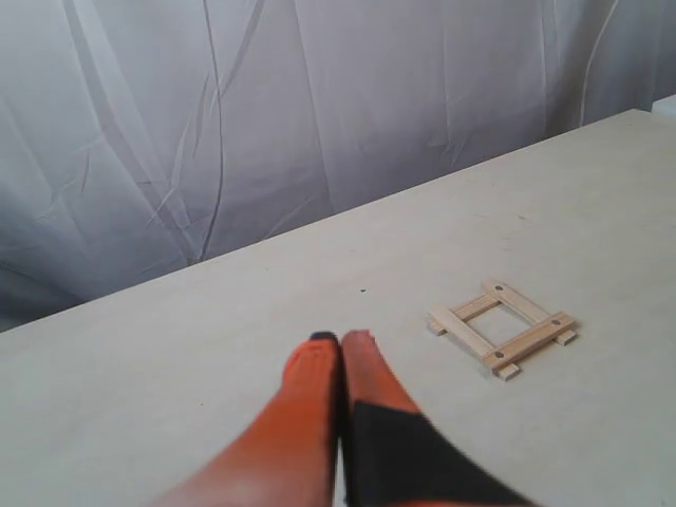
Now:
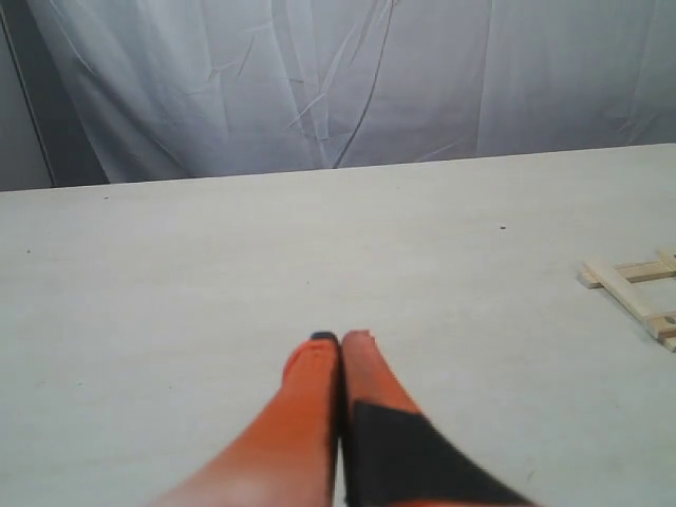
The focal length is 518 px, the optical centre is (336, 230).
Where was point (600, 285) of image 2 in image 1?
[445, 331]
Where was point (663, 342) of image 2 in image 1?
[498, 374]
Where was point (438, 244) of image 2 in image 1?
[311, 324]
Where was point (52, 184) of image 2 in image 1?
out of view
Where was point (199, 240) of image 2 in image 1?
[83, 387]
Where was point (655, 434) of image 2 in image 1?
[502, 466]
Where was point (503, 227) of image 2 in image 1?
[363, 290]
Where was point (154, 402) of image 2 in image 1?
out of view
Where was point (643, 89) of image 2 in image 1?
[452, 117]
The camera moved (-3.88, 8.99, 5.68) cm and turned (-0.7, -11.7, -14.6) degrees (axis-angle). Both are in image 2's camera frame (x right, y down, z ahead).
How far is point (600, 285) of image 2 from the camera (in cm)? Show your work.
Match in image 1: (445, 331)
Lens distortion: small
Corrected for the turn = (445, 331) rotated by (0.7, 11.7, 14.6) degrees = (529, 370)
Shift in y = 370 − 285 = 85 px
Pixels from centre = 370 − 230 = 140 px
Depth = (focal length × move down − pixels from centre × move ahead) / shift = (518 × 8.99 − 140 × 5.68) / 85 = (4656.82 − 795.2) / 85 = 3861.62 / 85 = 45.4 cm
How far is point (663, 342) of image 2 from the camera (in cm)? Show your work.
Match in image 1: (498, 374)
Lens distortion: small
Corrected for the turn = (498, 374) rotated by (0.7, 11.7, 14.6) degrees = (576, 432)
Shift in y = 432 − 342 = 90 px
Pixels from centre = 432 − 230 = 202 px
Depth = (focal length × move down − pixels from centre × move ahead) / shift = (518 × 8.99 − 202 × 5.68) / 90 = (4656.82 − 1147.36) / 90 = 3509.46 / 90 = 39.0 cm
